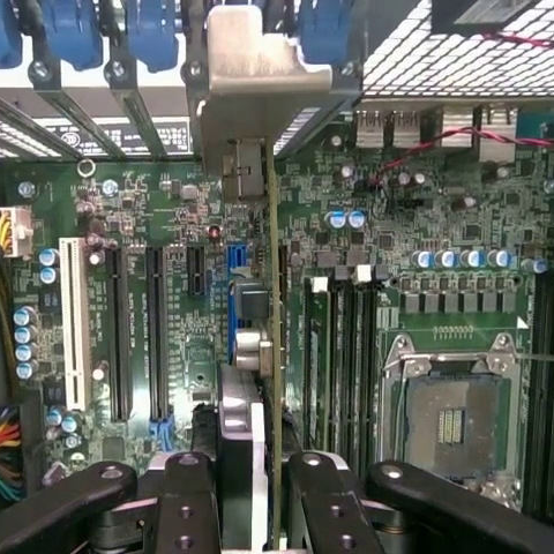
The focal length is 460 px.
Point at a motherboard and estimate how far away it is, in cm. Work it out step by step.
Location: (411, 262)
Opposite edges: (12, 280), (534, 322)
Size in the image = √((534 − 12)² + (322 − 280)²) = 524 px
Actual size ≈ 27.6 cm
Distance from the camera = focal length × actual size / size in the image = 460 × 27.6 / 524 = 24.2 cm
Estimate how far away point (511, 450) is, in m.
0.247
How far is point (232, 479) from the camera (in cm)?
11.0
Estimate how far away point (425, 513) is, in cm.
8.9
